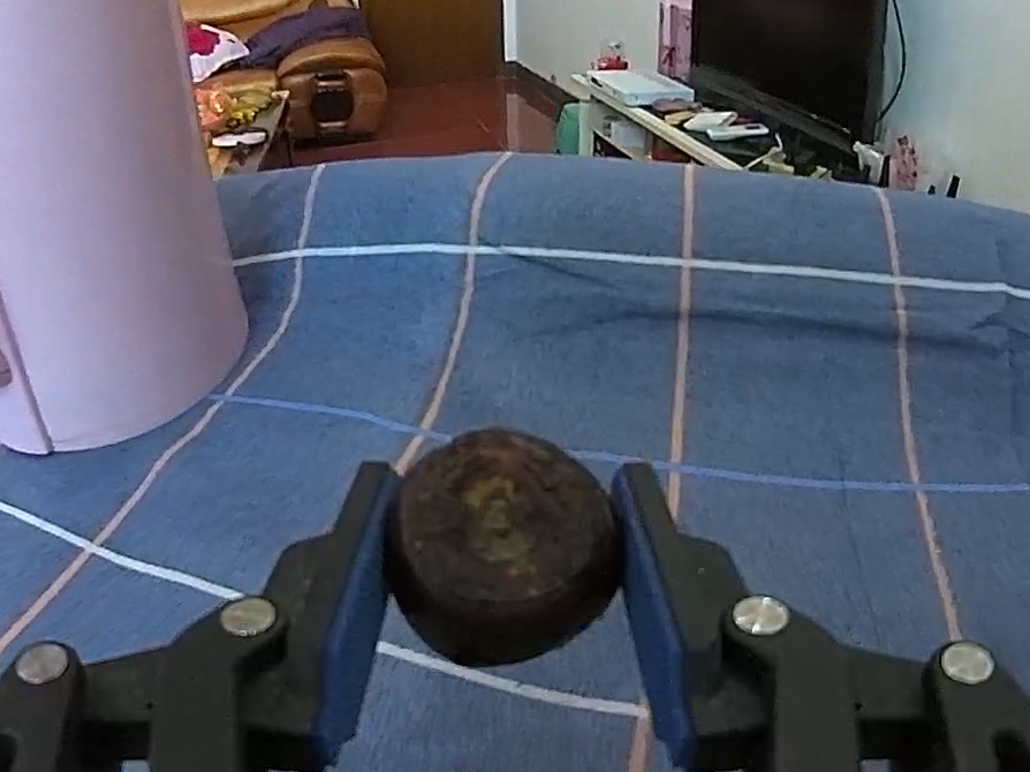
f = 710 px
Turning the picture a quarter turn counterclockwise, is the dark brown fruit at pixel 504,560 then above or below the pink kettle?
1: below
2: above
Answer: 2
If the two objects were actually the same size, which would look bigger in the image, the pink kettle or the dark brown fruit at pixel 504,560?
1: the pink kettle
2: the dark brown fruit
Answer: 2
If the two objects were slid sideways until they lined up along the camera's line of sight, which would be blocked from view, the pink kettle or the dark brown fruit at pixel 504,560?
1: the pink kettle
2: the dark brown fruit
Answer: 1
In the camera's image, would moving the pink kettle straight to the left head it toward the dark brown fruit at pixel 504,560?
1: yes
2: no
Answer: 2
